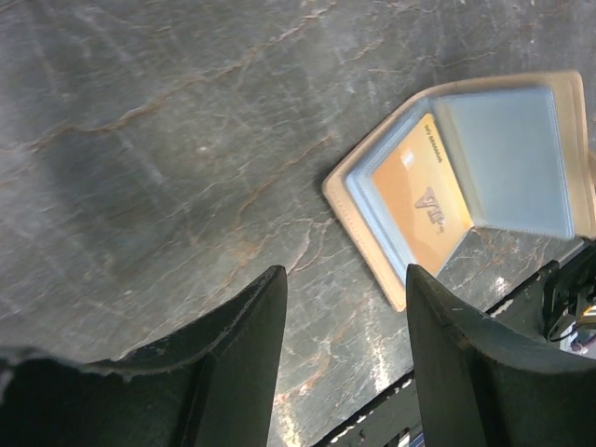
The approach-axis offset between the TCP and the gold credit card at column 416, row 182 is 0.081 meters.
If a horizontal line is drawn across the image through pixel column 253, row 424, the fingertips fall above it.
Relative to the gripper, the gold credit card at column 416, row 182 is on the right.
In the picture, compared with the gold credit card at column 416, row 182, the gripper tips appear lower.
